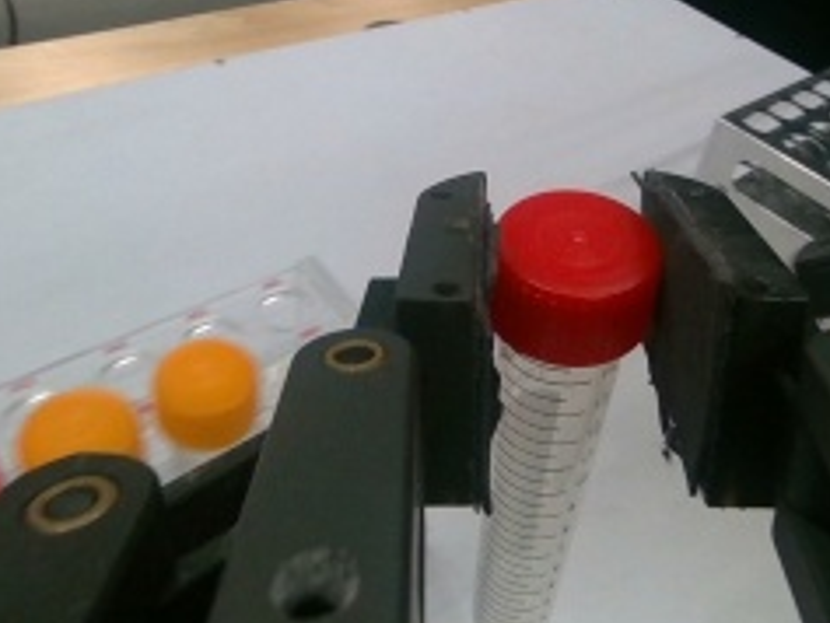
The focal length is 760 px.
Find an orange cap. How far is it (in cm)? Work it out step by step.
Location: (204, 383)
Endpoints: (155, 393), (257, 393)
Apparent size = 257 − 155 = 102 px
Actual size ≈ 1.9 cm
Depth = focal length × actual size / apparent size = 760 × 1.9 / 102 = 14.2 cm
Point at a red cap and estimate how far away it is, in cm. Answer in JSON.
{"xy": [576, 243], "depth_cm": 10.2}
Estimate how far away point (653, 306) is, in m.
0.10
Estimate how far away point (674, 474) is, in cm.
29.7
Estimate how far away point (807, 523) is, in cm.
7.5
